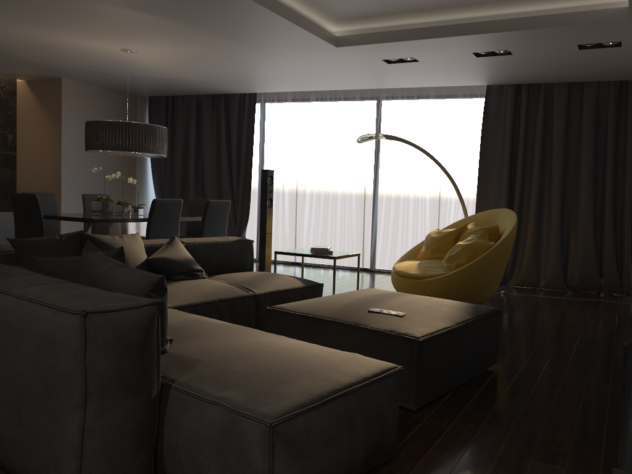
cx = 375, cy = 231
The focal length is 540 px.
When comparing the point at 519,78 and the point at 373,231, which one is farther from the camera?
the point at 373,231

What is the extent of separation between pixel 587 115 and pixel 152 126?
486cm

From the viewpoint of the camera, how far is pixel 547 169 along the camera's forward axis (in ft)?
22.0

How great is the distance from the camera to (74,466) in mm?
1617

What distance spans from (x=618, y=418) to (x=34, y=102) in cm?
816

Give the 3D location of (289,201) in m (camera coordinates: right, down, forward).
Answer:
(-1.31, -0.46, 8.24)

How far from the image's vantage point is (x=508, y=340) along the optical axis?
4.16 metres

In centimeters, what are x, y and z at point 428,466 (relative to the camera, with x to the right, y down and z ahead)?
(20, 92, 213)

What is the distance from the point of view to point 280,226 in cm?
829

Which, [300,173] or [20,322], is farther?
[300,173]

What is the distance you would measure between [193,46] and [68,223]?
11.9 feet

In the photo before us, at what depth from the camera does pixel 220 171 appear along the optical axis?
8.36 meters

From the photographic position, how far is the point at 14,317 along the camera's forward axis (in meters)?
1.81

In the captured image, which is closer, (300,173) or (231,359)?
(231,359)

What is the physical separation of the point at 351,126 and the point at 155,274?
609 cm

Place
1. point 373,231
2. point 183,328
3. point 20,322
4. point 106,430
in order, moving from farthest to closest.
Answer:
point 373,231
point 183,328
point 20,322
point 106,430

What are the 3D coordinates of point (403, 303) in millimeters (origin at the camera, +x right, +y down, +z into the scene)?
(165, 420, 3177)

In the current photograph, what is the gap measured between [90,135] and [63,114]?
240cm

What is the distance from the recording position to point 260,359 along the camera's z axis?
80.4 inches

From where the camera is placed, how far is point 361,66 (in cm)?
602

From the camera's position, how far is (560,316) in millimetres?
5155

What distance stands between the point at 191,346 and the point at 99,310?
23.1 inches

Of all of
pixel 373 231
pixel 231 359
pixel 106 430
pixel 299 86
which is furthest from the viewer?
pixel 373 231
